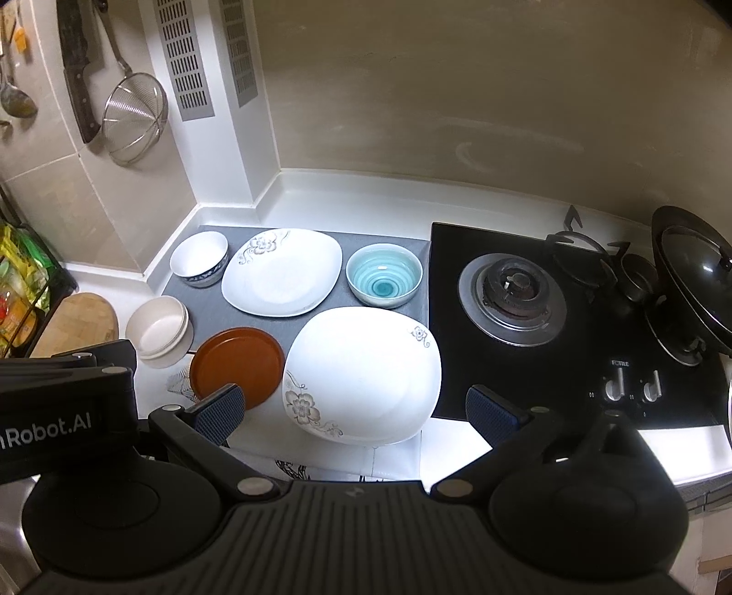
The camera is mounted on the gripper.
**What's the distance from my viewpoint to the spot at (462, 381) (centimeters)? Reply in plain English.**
I'd estimate 47.6 cm.

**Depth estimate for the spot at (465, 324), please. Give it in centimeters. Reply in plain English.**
Roughly 53.7 cm.

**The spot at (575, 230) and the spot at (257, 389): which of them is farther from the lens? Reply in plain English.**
Looks like the spot at (575, 230).

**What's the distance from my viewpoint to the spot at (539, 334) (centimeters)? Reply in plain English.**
Somewhere near 51.4 cm.

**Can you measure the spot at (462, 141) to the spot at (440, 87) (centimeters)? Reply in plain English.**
Best guess: 12.8 cm.

